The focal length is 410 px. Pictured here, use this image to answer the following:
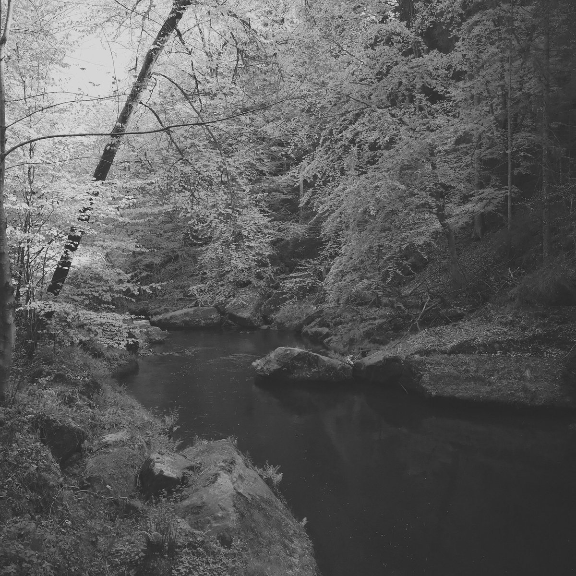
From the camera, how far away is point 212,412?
9031mm

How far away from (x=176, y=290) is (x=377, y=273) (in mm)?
13029

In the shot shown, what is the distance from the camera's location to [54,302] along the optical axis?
593 cm

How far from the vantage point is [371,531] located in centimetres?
504

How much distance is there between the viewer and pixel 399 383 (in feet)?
33.3

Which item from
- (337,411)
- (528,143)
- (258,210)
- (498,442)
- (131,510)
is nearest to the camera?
(131,510)

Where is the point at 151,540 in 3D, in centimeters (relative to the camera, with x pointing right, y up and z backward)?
(-106, -195, -315)

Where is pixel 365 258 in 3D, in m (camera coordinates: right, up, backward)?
(2.20, 0.83, -11.63)

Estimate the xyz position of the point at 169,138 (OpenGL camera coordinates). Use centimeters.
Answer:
(-139, 175, -477)

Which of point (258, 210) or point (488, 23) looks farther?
point (258, 210)

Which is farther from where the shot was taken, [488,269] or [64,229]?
[488,269]

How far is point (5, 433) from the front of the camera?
3365 mm

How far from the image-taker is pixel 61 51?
16.8ft

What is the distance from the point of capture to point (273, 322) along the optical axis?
18547mm

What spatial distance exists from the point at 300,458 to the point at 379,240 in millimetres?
6291

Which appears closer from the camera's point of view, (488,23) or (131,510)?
(131,510)

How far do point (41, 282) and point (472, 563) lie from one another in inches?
273

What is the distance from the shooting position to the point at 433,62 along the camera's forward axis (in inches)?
400

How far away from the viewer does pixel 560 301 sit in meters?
9.40

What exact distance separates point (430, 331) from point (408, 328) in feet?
2.78

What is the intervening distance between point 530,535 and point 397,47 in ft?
34.4

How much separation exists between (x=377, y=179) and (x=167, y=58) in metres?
6.33

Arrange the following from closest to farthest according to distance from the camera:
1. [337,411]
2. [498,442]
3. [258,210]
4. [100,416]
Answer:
[100,416] → [498,442] → [337,411] → [258,210]
